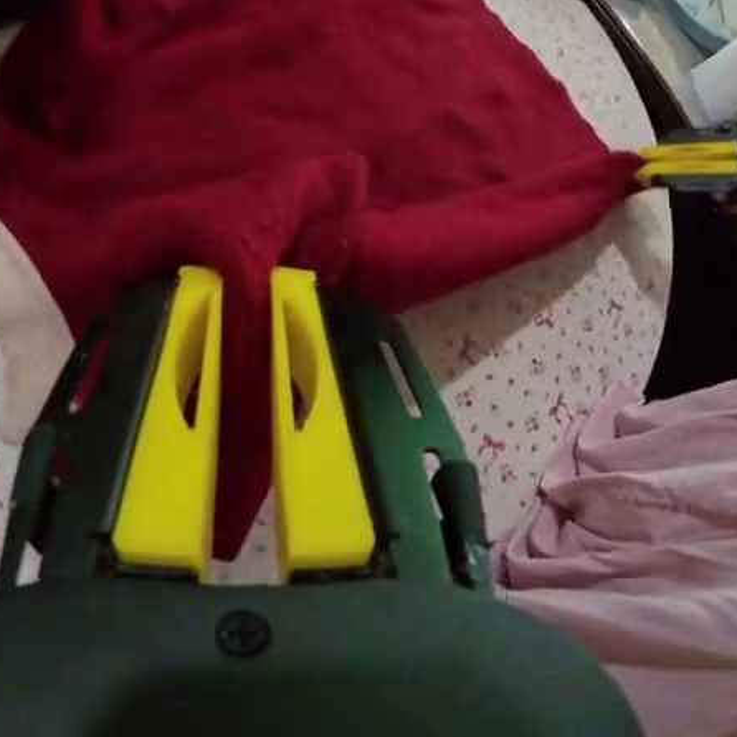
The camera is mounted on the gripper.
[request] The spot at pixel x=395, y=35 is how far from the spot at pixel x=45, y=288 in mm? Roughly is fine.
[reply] 402
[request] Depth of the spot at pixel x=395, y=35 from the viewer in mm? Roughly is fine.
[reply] 391
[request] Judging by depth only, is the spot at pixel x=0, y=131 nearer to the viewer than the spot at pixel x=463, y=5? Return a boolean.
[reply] True
